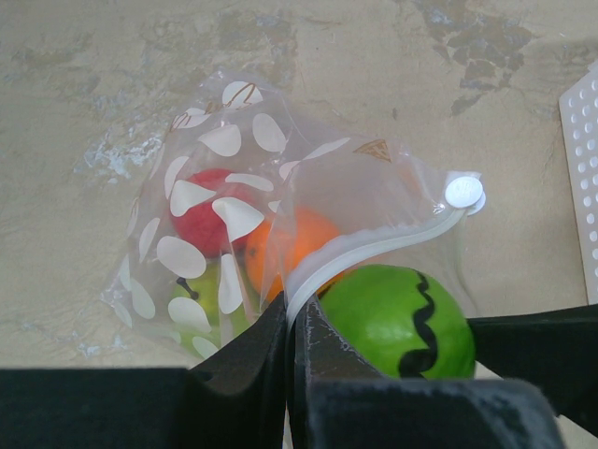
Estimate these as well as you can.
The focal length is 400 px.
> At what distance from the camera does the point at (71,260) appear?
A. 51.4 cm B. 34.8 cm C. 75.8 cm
B
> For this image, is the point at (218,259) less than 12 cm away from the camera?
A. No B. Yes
A
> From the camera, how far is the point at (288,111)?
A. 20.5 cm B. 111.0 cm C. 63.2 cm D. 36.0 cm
D
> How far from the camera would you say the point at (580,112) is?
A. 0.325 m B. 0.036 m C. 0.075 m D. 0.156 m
A
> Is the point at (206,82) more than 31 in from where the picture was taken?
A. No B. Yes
A
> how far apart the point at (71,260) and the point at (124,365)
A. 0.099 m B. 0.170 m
A
